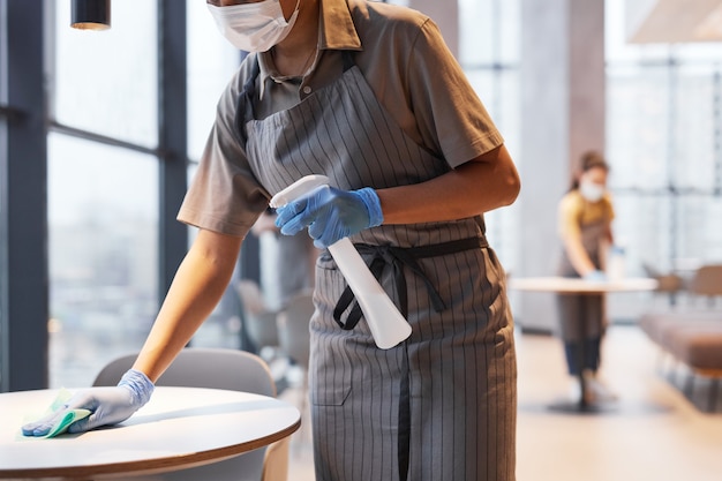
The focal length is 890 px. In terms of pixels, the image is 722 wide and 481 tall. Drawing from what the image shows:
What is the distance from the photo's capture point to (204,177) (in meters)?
1.85

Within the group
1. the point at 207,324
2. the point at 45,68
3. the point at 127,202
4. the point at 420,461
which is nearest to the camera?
the point at 420,461

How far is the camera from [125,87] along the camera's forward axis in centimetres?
426

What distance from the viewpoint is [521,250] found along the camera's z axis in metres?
9.88

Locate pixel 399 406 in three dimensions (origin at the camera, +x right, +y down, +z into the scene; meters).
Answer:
(0.07, 0.30, 1.61)

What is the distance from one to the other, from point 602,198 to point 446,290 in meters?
4.83

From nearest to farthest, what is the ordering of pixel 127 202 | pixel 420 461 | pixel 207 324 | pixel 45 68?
pixel 420 461 → pixel 45 68 → pixel 127 202 → pixel 207 324

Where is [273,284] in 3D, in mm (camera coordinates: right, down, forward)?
(-587, 296, 6027)

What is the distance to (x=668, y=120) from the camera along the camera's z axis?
1121cm

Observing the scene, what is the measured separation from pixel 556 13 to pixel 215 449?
29.4 feet

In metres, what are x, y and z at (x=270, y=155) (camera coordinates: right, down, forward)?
(-0.17, -0.16, 1.70)

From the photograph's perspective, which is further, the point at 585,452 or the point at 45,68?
the point at 585,452

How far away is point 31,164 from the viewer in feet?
9.96

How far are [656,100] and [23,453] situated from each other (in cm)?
1093

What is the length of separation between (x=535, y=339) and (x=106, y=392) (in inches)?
323

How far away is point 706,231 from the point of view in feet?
36.2

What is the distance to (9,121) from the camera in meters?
3.00

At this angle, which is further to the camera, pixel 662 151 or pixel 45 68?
pixel 662 151

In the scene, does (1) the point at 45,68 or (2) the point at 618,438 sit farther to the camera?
(2) the point at 618,438

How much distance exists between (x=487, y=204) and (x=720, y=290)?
21.0ft

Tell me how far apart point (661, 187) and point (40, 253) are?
372 inches

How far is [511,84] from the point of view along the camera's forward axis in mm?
11164

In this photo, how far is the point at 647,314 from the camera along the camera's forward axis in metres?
7.34
